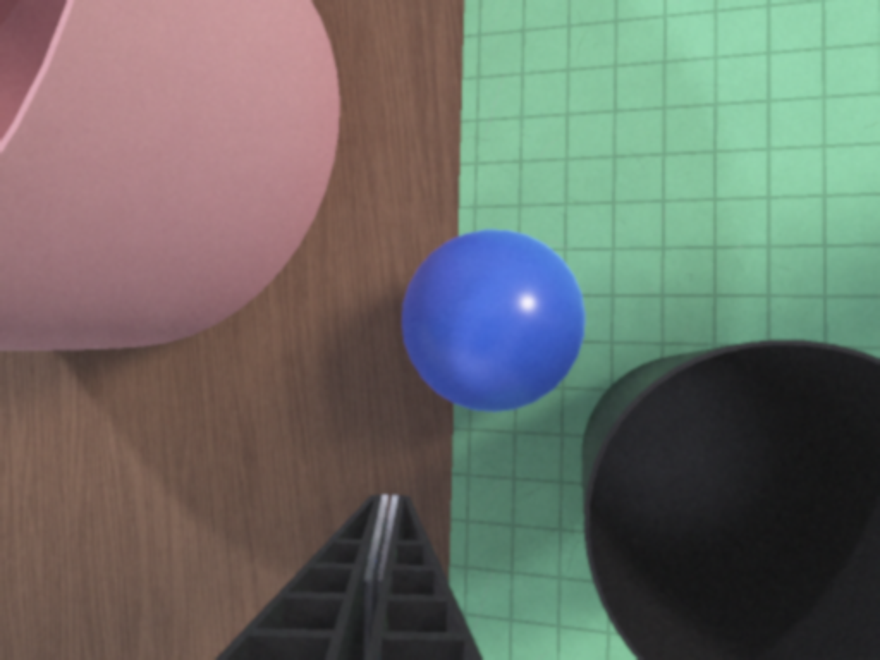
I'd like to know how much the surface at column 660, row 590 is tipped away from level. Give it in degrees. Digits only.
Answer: 88
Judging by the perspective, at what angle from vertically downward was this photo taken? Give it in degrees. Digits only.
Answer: 13
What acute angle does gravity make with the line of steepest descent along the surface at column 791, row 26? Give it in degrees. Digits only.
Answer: 90
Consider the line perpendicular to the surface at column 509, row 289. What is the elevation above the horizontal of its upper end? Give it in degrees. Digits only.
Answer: 68
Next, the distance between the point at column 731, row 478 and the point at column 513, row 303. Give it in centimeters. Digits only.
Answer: 12.4
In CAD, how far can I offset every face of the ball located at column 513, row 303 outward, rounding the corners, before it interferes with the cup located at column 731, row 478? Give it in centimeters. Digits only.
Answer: 1.7
